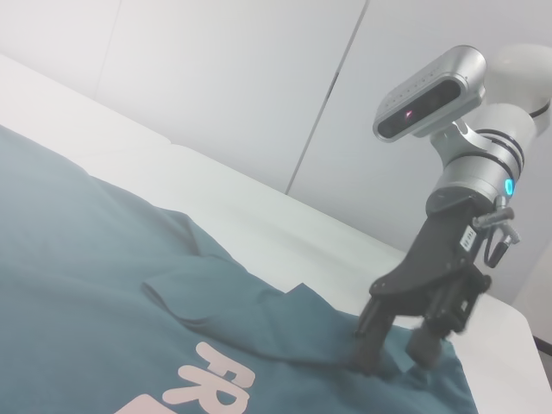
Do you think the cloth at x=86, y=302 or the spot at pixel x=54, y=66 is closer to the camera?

cloth at x=86, y=302

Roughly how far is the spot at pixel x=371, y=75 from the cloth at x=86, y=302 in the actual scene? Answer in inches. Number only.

22.4

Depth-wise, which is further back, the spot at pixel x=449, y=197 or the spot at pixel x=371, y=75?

spot at pixel x=371, y=75

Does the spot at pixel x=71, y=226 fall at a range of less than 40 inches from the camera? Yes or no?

Yes

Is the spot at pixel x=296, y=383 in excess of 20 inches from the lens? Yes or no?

No

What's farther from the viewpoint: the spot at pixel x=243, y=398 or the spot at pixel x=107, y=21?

spot at pixel x=107, y=21

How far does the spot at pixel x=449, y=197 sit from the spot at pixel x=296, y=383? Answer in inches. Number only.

7.9

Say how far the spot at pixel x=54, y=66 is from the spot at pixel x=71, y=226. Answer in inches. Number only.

23.3

